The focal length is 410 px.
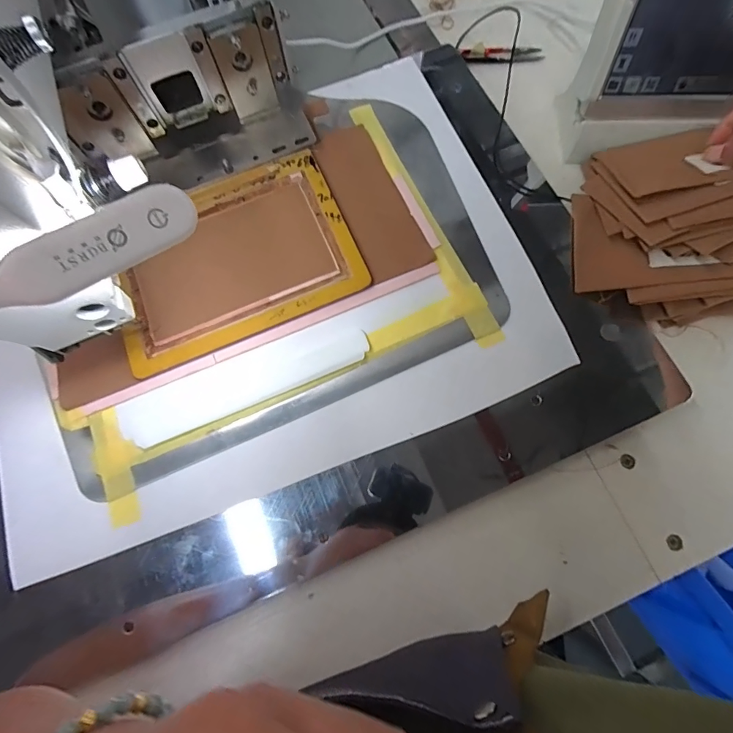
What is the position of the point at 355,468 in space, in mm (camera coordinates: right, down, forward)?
(-9, 84, 346)

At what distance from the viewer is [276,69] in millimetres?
392

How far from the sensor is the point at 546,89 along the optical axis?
46.5 cm

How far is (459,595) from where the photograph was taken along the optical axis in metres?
0.324

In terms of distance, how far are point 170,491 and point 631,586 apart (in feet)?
1.239

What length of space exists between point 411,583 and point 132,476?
0.244 meters

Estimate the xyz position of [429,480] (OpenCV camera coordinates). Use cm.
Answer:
(5.2, 9.4, 34.5)

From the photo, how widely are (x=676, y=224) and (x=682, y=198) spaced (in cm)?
2.5

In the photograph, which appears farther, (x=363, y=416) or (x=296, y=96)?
(x=296, y=96)

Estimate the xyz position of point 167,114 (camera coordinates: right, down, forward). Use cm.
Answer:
(-19.5, -24.8, 39.8)

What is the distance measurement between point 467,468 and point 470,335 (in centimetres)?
11.5

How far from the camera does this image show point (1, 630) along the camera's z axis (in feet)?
1.049

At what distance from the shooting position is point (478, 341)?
36.9 cm

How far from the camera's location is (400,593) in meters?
0.331

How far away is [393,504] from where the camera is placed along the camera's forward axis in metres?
0.339

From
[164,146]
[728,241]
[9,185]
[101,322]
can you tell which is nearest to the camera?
[9,185]

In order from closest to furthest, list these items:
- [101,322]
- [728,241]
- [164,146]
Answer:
[101,322] → [728,241] → [164,146]

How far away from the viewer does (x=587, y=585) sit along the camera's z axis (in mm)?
332

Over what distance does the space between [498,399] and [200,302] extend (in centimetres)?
29.7

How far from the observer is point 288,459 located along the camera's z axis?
0.354 m

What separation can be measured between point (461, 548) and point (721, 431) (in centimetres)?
24.9

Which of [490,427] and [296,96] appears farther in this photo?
[296,96]

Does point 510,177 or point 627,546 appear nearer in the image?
point 627,546
